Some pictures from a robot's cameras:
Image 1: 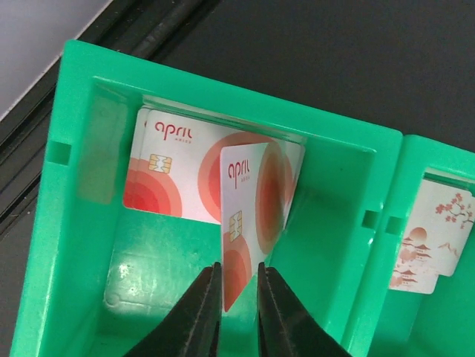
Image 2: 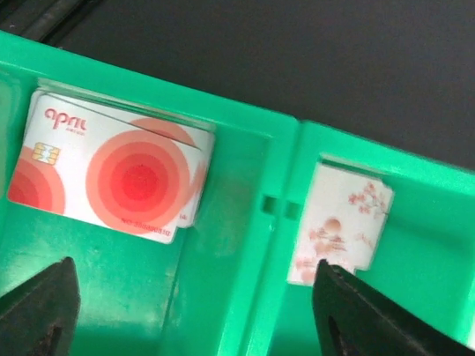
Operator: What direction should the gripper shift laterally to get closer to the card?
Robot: left
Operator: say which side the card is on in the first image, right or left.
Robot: right
